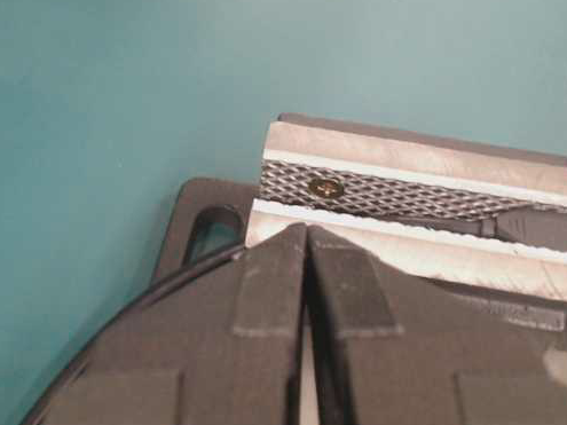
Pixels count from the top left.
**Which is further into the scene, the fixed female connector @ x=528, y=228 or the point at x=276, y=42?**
the point at x=276, y=42

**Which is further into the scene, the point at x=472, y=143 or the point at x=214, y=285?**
the point at x=472, y=143

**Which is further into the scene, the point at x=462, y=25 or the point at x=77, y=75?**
the point at x=462, y=25

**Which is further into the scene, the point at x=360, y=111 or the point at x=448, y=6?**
the point at x=448, y=6

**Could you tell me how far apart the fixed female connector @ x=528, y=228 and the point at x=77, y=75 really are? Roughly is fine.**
roughly 20 centimeters

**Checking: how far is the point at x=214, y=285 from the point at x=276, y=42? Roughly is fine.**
roughly 25 centimeters

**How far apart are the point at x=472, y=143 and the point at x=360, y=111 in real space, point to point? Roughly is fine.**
roughly 8 centimeters

